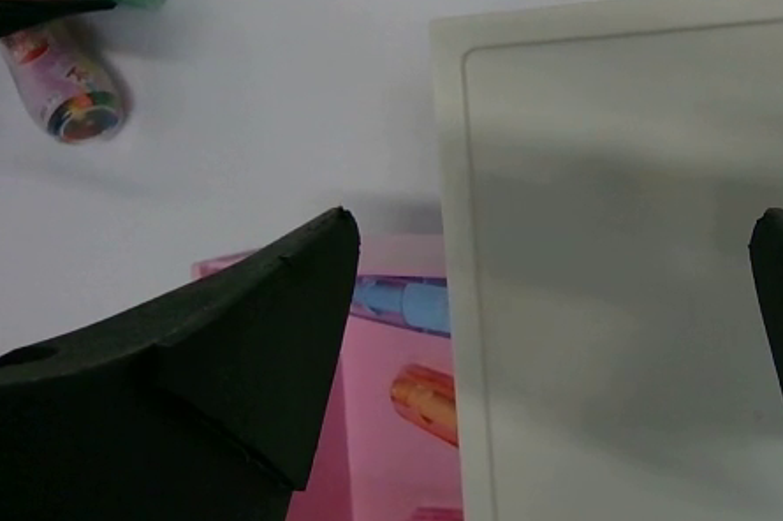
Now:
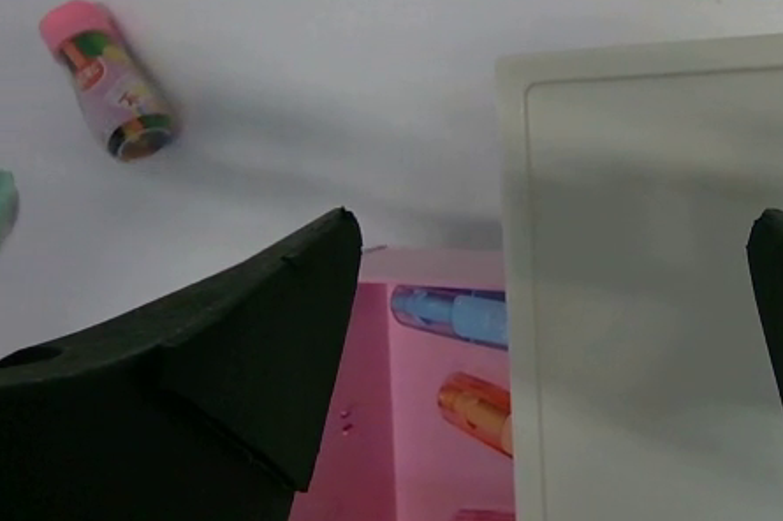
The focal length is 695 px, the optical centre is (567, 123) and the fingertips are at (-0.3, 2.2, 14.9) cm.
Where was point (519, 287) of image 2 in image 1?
[461, 277]
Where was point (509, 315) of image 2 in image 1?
[452, 314]
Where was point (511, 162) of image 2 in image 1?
[449, 140]
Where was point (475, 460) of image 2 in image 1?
[432, 456]
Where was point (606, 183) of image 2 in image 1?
[553, 163]
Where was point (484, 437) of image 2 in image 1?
[440, 432]
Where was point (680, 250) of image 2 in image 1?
[637, 242]
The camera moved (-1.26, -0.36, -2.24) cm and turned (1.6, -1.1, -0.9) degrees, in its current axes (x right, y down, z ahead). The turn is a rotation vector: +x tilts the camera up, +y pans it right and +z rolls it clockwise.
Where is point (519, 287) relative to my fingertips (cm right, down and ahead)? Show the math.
Same point in image 1: (461, 277)
Lens distortion: small
Without the rotation = (461, 277) rotated by (-1.6, 1.1, 0.9) degrees = (471, 295)
Disparity in x = 471 - 519 = -48 px
Pixels from centre = 471 - 567 = -96 px
Depth = (focal length * move right - pixels from centre * move ahead) / disparity = (695 * (-1.26) - (-96) * (-2.24)) / (-48) = (-875.7 - 215.04) / (-48) = -1090.74 / (-48) = 22.7 cm
Right of the camera = (x - centre x) * depth / focal length = (519 - 567) * 22.7 / 695 = -1.6 cm
Down from the camera = (y - centre y) * depth / focal length = (287 - 123) * 22.7 / 695 = 5.4 cm
From the fingertips = (right, down, depth) - fingertips = (-1.6, 5.4, 22.7) - (-0.3, 2.2, 14.9) = (-1.3, 3.2, 7.8) cm
Between the fingers? no
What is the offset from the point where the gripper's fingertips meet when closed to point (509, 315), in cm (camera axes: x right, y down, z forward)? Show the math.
Same point in image 1: (452, 314)
Lens distortion: small
Without the rotation = (452, 314) rotated by (-1.6, 1.1, 0.9) degrees = (462, 333)
Disparity in x = 462 - 509 = -47 px
Pixels from centre = 462 - 567 = -105 px
Depth = (focal length * move right - pixels from centre * move ahead) / disparity = (695 * (-1.26) - (-105) * (-2.24)) / (-47) = (-875.7 - 235.2) / (-47) = -1110.9 / (-47) = 23.6 cm
Right of the camera = (x - centre x) * depth / focal length = (509 - 567) * 23.6 / 695 = -2.0 cm
Down from the camera = (y - centre y) * depth / focal length = (315 - 123) * 23.6 / 695 = 6.5 cm
From the fingertips = (right, down, depth) - fingertips = (-2.0, 6.5, 23.6) - (-0.3, 2.2, 14.9) = (-1.7, 4.3, 8.7) cm
Between the fingers? no
